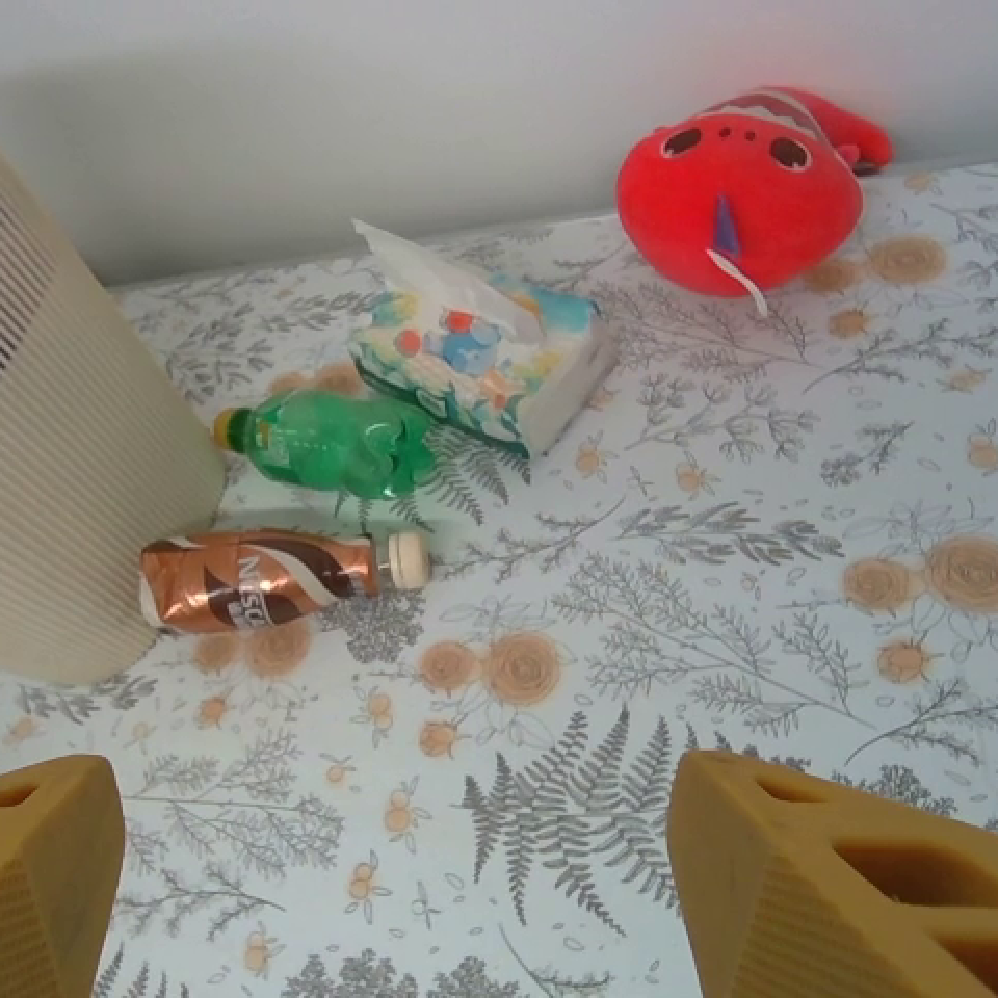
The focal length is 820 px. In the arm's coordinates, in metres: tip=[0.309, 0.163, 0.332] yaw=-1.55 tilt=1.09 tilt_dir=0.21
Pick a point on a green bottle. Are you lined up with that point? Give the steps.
Green bottle: pixel (308, 437)
Going straight down, the gripper lands at: (658, 976)
Error right in the image ≈ -0.145 m
Error up in the image ≈ 0.279 m
Image right, in the arm's axes = (cos(yaw), sin(yaw)) = (cos(-1.55), sin(-1.55)) = (0.021, -1.000)
Image up, in the arm's axes = (-sin(yaw), cos(yaw)) = (1.000, 0.021)
Move = error right × image right + error up × image up = -0.145 × (0.021, -1.000) + 0.279 × (1.000, 0.021) = (0.276, 0.151) m
New position = tip + move = (0.309, 0.163) + (0.276, 0.151) = (0.585, 0.314) m
Distance to move = √(0.276² + 0.151²) = 0.315 m
Lined up (within 0.02 m)? 0.315 ≥ 0.02, so no
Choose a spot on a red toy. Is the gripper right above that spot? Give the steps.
Red toy: pixel (737, 196)
Going straight down, the gripper lands at: (658, 976)
Error right in the image ≈ 0.112 m
Error up in the image ≈ 0.345 m
Image right, in the arm's axes = (cos(yaw), sin(yaw)) = (cos(-1.55), sin(-1.55)) = (0.021, -1.000)
Image up, in the arm's axes = (-sin(yaw), cos(yaw)) = (1.000, 0.021)
Move = error right × image right + error up × image up = 0.112 × (0.021, -1.000) + 0.345 × (1.000, 0.021) = (0.347, -0.105) m
New position = tip + move = (0.309, 0.163) + (0.347, -0.105) = (0.656, 0.058) m
Distance to move = √(0.347² + (-0.105)²) = 0.363 m
Lined up (within 0.02 m)? 0.363 ≥ 0.02, so no
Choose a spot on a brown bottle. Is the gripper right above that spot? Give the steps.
Brown bottle: pixel (206, 583)
Going straight down, the gripper lands at: (658, 976)
Error right in the image ≈ -0.203 m
Error up in the image ≈ 0.193 m
Image right, in the arm's axes = (cos(yaw), sin(yaw)) = (cos(-1.55), sin(-1.55)) = (0.021, -1.000)
Image up, in the arm's axes = (-sin(yaw), cos(yaw)) = (1.000, 0.021)
Move = error right × image right + error up × image up = -0.203 × (0.021, -1.000) + 0.193 × (1.000, 0.021) = (0.189, 0.207) m
New position = tip + move = (0.309, 0.163) + (0.189, 0.207) = (0.498, 0.370) m
Distance to move = √(0.189² + 0.207²) = 0.280 m
Lined up (within 0.02 m)? 0.280 ≥ 0.02, so no
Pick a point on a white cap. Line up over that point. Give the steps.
White cap: pixel (410, 560)
Going straight down, the gripper lands at: (658, 976)
Error right in the image ≈ -0.094 m
Error up in the image ≈ 0.201 m
Image right, in the arm's axes = (cos(yaw), sin(yaw)) = (cos(-1.55), sin(-1.55)) = (0.021, -1.000)
Image up, in the arm's axes = (-sin(yaw), cos(yaw)) = (1.000, 0.021)
Move = error right × image right + error up × image up = -0.094 × (0.021, -1.000) + 0.201 × (1.000, 0.021) = (0.199, 0.098) m
New position = tip + move = (0.309, 0.163) + (0.199, 0.098) = (0.508, 0.261) m
Distance to move = √(0.199² + 0.098²) = 0.222 m
Lined up before the move (within 0.02 m)? 0.222 ≥ 0.02, so no
